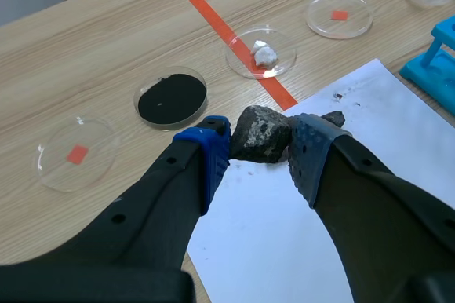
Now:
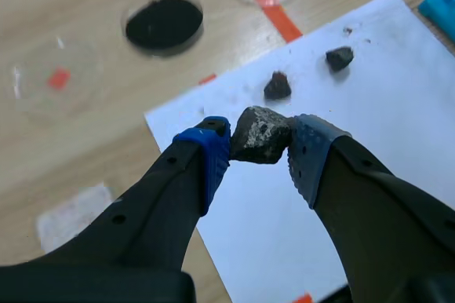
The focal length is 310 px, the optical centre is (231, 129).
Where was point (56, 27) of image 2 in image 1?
[76, 108]
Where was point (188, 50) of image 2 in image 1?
[194, 122]
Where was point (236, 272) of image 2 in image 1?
out of view
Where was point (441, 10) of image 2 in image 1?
[419, 74]
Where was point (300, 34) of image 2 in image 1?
[295, 102]
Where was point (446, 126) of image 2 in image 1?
[441, 180]
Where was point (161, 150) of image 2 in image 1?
hidden
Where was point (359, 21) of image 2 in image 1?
[348, 87]
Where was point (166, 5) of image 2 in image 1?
[174, 80]
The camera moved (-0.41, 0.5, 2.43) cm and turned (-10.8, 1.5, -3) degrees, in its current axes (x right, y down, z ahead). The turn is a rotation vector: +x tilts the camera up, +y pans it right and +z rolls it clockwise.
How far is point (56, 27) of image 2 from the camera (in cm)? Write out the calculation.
Match in image 1: (76, 108)
Lens distortion: small
With the camera's turn undone = (76, 108) rotated by (10.8, -1.5, 3) degrees = (63, 38)
Shift in y = 38 - 27 = 11 px
Pixels from centre = 38 - 129 = -91 px
Depth = (focal length * move down - pixels from centre * move ahead) / shift = (310 * 0.5 - (-91) * 2.43) / 11 = (155 - (-221.13)) / 11 = 376.13 / 11 = 34.2 cm
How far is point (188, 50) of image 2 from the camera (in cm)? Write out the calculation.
Match in image 1: (194, 122)
Lens distortion: small
With the camera's turn undone = (194, 122) rotated by (10.8, -1.5, 3) degrees = (187, 60)
Shift in y = 60 - 50 = 10 px
Pixels from centre = 60 - 129 = -69 px
Depth = (focal length * move down - pixels from centre * move ahead) / shift = (310 * 0.5 - (-69) * 2.43) / 10 = (155 - (-167.67)) / 10 = 322.67 / 10 = 32.3 cm
